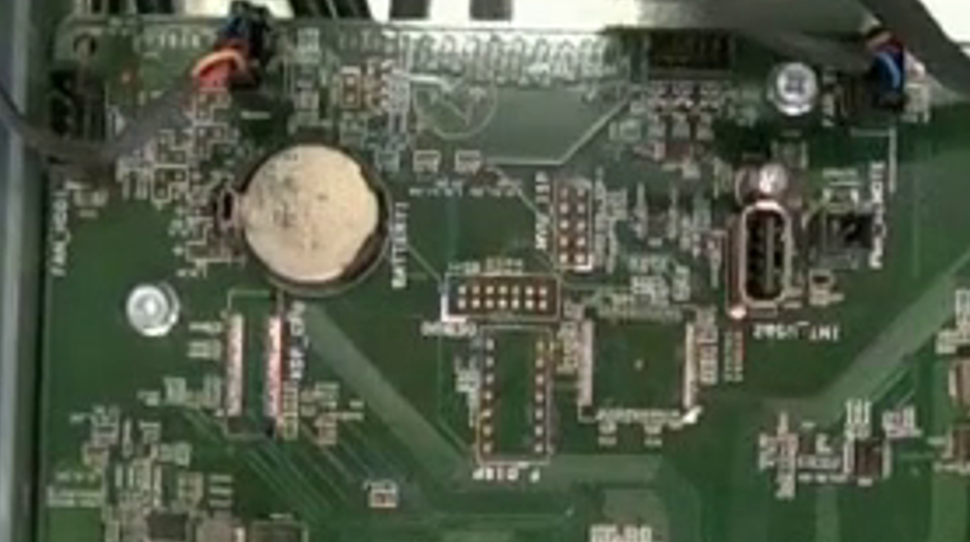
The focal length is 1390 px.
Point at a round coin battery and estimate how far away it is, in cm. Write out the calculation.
Pixel: (306, 208)
Edges: (311, 145), (311, 291)
Span in pixels = 291 − 145 = 146 px
Real span ≈ 2.1 cm
Depth = focal length × real span / span in pixels = 1390 × 2.1 / 146 = 20.0 cm
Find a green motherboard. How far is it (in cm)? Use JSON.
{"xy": [611, 253], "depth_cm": 20.9}
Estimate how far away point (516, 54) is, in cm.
20.9
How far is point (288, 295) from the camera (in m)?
0.208
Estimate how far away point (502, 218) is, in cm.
20.9
